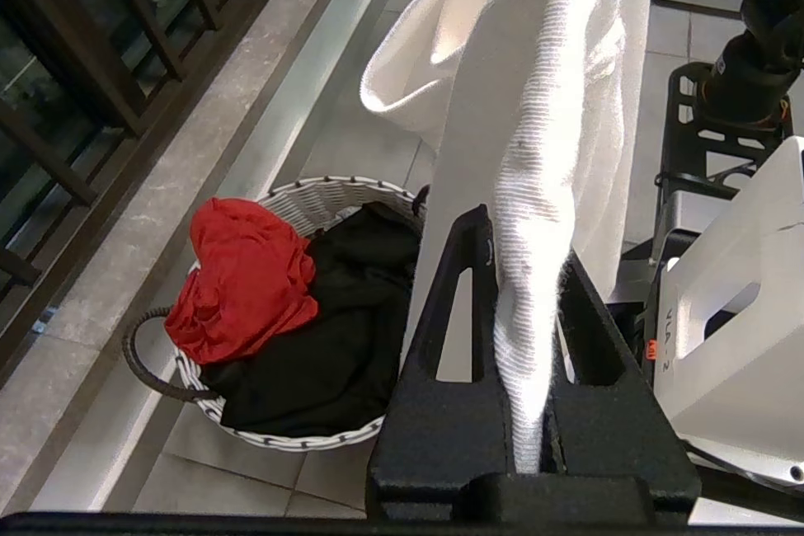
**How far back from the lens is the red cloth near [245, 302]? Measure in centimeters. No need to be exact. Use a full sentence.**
The distance between the lens and the red cloth near [245, 302] is 61 centimeters.

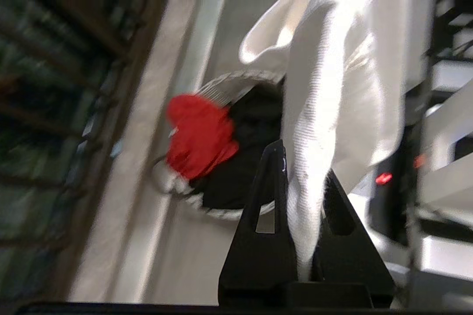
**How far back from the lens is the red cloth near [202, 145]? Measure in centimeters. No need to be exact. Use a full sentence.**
The distance between the lens and the red cloth near [202, 145] is 64 centimeters.

